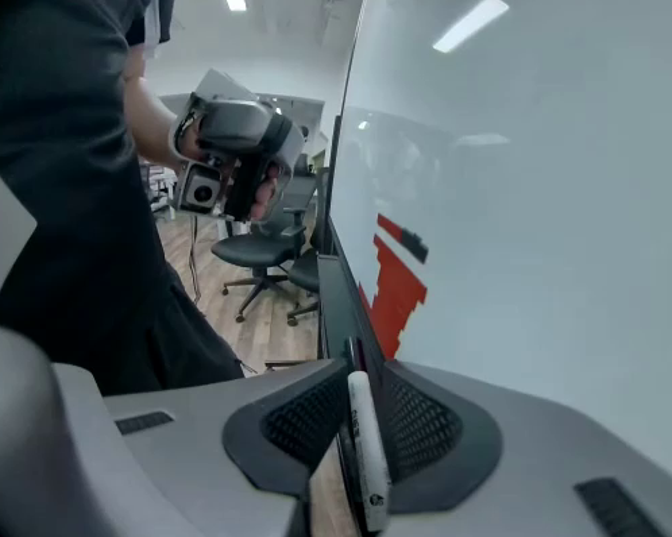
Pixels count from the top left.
Query: What's the camera depth reading for the point at (x=454, y=293)?
Result: ~87 mm
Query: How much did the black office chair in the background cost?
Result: Can't tell from the photo.
Query: What's farther from the viewpoint: the spot @ (x=339, y=311) or the point at (x=385, y=274)?
Result: the spot @ (x=339, y=311)
Query: Identify whichever of the point at (x=224, y=166) and the point at (x=501, y=135) lies farther from the camera.
Result: the point at (x=224, y=166)
Query: how far the spot @ (x=339, y=311) from the point at (x=224, y=166)
Result: ~190 mm
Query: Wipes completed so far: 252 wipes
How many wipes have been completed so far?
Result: So far, 252 wipes have been completed.
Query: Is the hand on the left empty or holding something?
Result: It is holding a grey and black device with a camera on it.
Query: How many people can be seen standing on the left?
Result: One person.
